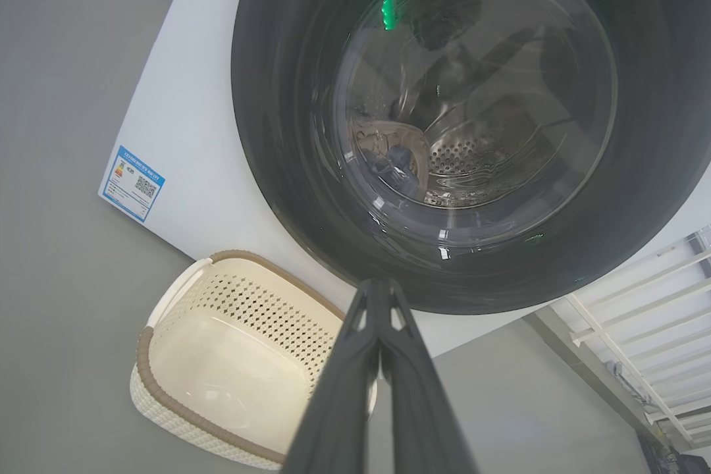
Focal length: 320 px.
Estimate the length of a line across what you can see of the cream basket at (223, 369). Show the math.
Physical span ≈ 22.8 cm
Endpoints: (192, 443), (270, 262)
Apparent span = √((270 − 192)² + (443 − 262)²) = 197 px
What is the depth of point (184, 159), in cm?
40.8
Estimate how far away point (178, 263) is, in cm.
51.1
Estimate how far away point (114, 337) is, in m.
0.394
